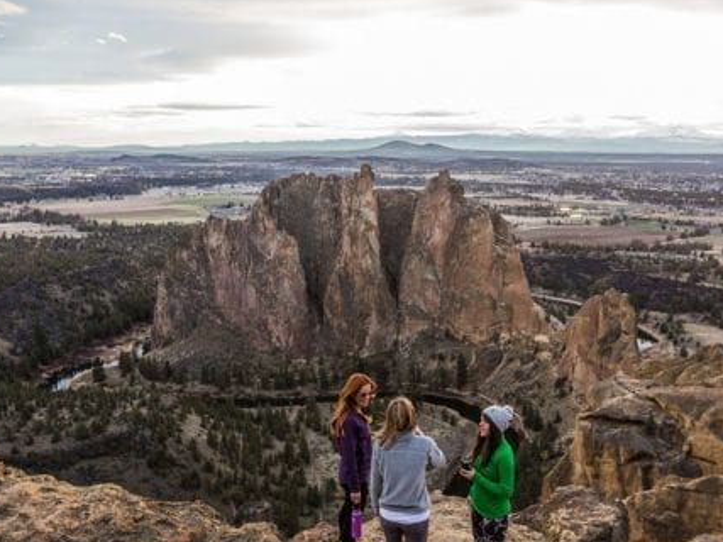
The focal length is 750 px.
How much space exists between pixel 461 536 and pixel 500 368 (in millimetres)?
62970

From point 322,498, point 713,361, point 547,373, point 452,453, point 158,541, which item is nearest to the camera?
point 158,541

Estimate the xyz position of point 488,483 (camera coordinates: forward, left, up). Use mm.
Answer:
(9718, -1681, -2811)

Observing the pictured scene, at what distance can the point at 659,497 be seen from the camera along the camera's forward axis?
1954 centimetres

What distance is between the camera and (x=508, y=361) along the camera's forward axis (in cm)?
7453

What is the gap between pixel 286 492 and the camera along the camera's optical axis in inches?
1869

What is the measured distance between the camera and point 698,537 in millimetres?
16621

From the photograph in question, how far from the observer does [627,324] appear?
2389 inches

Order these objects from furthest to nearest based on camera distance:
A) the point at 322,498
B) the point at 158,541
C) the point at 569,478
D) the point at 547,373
the point at 547,373 > the point at 322,498 > the point at 569,478 > the point at 158,541

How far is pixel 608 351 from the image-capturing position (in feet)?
197

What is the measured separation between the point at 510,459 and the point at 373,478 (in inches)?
71.0

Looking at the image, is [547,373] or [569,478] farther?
[547,373]

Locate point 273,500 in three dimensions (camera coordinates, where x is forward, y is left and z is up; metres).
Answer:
(46.38, 5.43, -14.31)

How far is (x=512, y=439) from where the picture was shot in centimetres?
994

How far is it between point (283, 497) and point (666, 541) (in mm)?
31624

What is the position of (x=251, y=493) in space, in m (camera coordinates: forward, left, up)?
(47.65, 6.97, -14.25)

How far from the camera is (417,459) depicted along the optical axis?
30.5ft

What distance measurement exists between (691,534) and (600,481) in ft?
26.4

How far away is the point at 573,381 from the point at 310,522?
29427 mm

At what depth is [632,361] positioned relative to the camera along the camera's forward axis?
50.0m

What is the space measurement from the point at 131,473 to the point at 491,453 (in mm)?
42028

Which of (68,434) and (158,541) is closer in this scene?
(158,541)

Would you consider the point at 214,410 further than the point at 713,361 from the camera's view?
Yes
